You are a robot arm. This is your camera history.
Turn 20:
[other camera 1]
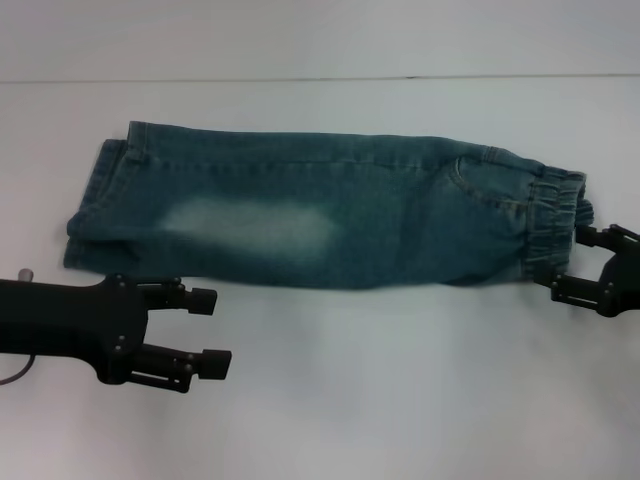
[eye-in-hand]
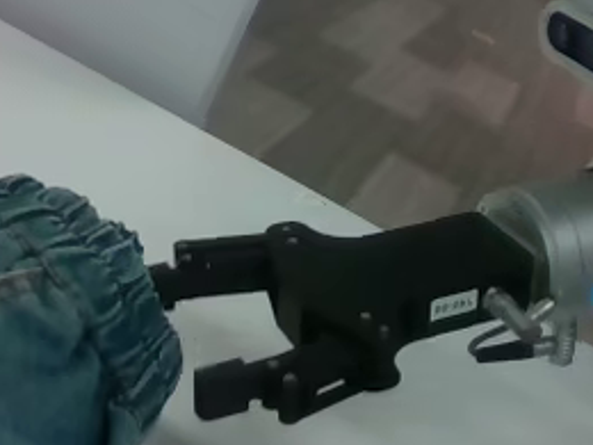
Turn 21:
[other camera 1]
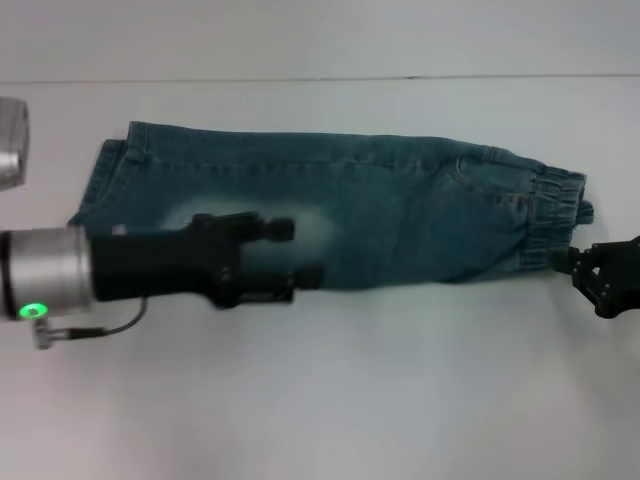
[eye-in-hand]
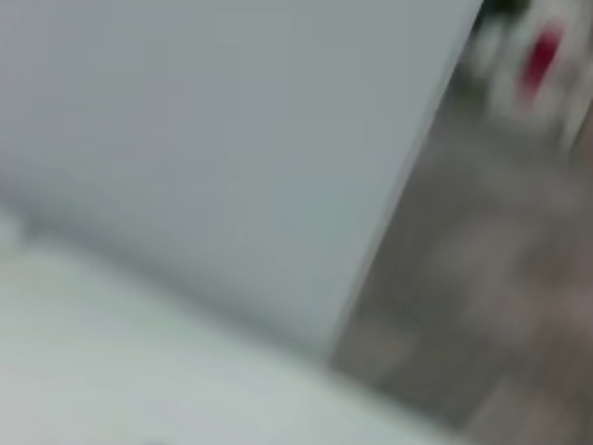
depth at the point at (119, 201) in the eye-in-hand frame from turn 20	704 mm
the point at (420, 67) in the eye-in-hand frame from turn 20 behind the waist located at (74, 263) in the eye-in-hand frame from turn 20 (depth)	3380 mm
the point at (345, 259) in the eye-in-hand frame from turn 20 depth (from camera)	512 mm
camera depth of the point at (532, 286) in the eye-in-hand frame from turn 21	3942 mm
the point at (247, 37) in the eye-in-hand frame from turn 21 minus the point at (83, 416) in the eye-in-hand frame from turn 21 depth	208 mm
